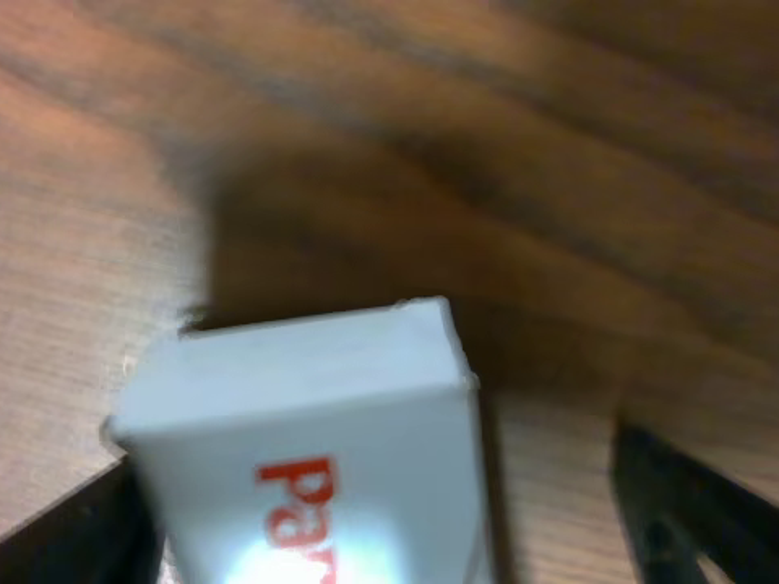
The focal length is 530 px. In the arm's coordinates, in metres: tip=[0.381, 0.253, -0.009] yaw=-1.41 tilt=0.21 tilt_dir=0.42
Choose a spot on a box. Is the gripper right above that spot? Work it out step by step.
Box: pixel (304, 438)
Going straight down, the gripper lands at: (378, 483)
Offset right in the image ≈ -0.008 m
Offset up in the image ≈ 0.022 m
Image right, in the arm's axes = (cos(yaw), sin(yaw)) = (cos(-1.41), sin(-1.41)) = (0.160, -0.987)
Image up, in the arm's axes = (-sin(yaw), cos(yaw)) = (0.987, 0.160)
Move = offset right × image right + offset up × image up = -0.008 × (0.160, -0.987) + 0.022 × (0.987, 0.160) = (0.020, 0.011) m
Target = tip + move = (0.381, 0.253) + (0.020, 0.011) = (0.401, 0.264) m
Length of the move = √(0.020² + 0.011²) = 0.023 m
Lined up (within 0.02 m)? 0.023 ≥ 0.02, so no
